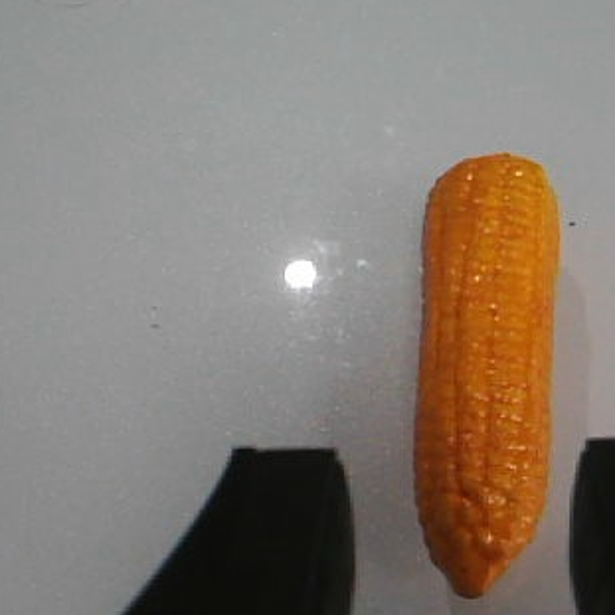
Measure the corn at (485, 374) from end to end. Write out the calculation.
Real size ≈ 13.3 cm
Edge pixels: (475, 596), (495, 154)
Size in the image = √((495 − 475)² + (596 − 154)²) = 442 px
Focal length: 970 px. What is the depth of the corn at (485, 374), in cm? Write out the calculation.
Distance from the camera = focal length × real size / size in the image = 970 × 13.3 / 442 = 29.2 cm
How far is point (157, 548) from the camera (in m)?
0.293
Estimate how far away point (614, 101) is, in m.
0.373
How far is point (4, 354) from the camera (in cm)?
32.9
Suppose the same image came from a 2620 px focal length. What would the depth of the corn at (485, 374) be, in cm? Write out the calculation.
Distance from the camera = focal length × real size / size in the image = 2620 × 13.3 / 442 = 78.8 cm
